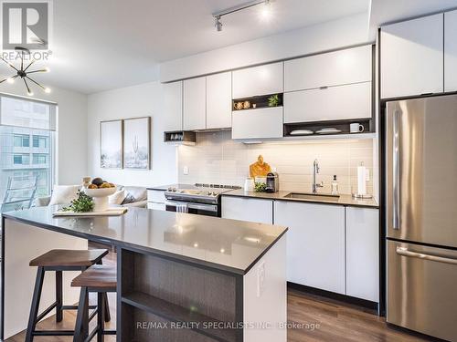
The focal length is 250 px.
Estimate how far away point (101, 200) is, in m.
1.899
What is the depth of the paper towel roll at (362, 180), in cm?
254.3
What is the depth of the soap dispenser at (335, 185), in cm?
286.3
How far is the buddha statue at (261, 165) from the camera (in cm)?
328.3
